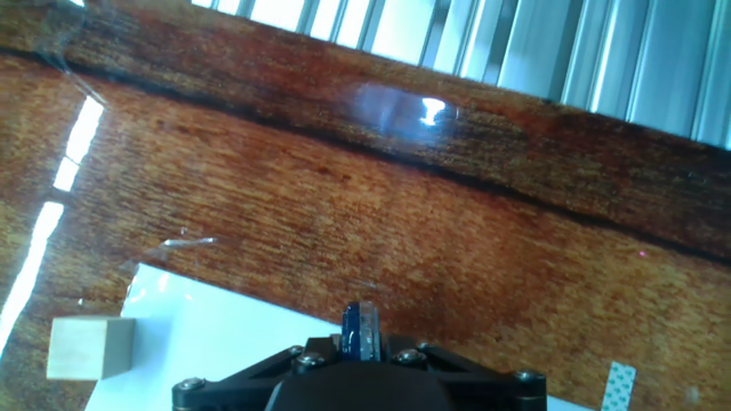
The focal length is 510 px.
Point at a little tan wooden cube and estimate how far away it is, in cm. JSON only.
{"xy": [89, 348], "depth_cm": 26.3}
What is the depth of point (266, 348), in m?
0.29
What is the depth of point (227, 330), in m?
0.29
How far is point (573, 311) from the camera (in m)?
0.29
